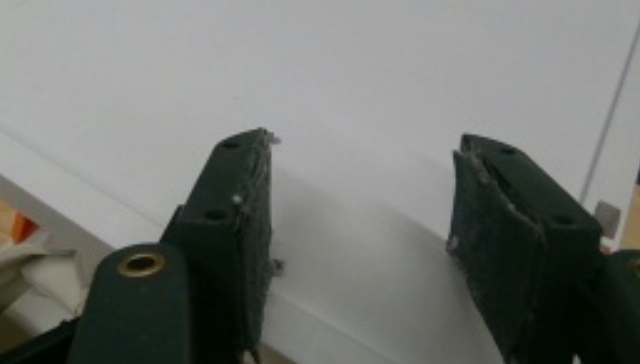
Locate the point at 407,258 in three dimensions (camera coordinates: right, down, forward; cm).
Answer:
(1.8, 1.5, 11.2)

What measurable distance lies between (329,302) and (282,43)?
0.277ft

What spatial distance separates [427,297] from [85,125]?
0.294ft

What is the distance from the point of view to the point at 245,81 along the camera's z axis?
0.146 metres

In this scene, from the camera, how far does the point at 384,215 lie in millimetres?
119

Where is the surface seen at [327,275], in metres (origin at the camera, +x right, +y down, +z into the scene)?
(0.001, 0.018, 0.108)

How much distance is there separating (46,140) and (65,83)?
21 mm

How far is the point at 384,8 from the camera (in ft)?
0.570

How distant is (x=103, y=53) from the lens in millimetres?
150

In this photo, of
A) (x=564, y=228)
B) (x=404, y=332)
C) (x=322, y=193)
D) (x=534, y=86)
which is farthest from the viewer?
(x=534, y=86)

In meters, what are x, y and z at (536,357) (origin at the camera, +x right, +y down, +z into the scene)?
(0.029, 0.024, 0.074)

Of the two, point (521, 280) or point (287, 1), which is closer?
point (521, 280)

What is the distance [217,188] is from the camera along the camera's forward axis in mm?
78

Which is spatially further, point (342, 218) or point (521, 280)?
point (342, 218)

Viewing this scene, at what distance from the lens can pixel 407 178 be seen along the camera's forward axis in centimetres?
12.6

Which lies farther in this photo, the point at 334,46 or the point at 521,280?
the point at 334,46

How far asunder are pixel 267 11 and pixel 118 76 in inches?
2.03

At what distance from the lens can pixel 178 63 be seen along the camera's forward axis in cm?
14.9

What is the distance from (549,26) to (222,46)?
103mm

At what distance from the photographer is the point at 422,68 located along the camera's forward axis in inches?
6.05

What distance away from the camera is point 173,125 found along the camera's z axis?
133mm

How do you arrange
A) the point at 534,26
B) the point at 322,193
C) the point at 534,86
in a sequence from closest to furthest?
the point at 322,193, the point at 534,86, the point at 534,26

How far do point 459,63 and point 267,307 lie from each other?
9.5 cm
